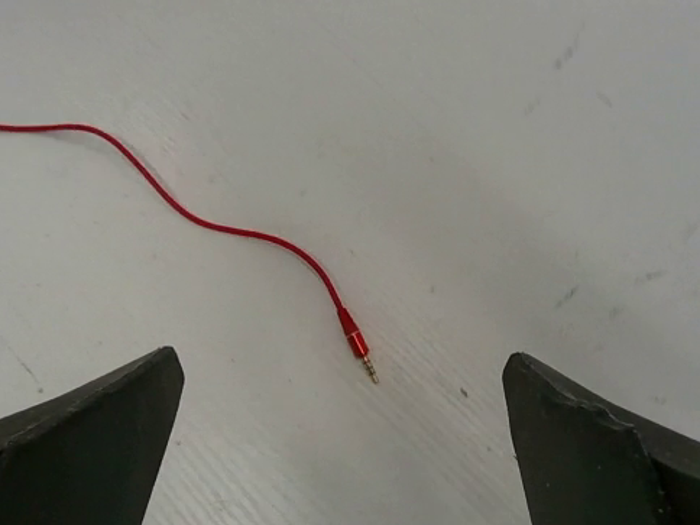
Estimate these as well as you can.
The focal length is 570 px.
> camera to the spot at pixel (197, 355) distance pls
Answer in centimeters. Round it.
Roughly 27 cm
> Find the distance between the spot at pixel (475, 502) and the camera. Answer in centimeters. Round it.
Roughly 25 cm
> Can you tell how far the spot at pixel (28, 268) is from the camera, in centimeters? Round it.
Roughly 29 cm
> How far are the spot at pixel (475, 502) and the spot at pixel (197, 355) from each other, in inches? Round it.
Roughly 6 in
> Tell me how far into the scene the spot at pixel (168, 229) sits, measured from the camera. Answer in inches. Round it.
Roughly 11 in
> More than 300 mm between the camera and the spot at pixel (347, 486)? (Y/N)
N
